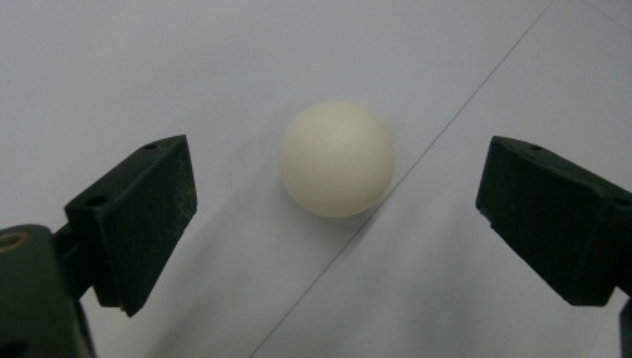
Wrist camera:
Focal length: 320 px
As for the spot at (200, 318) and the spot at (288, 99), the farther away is the spot at (288, 99).
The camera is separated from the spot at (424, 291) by 11.9 cm.
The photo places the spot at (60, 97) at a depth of 13.1 cm.
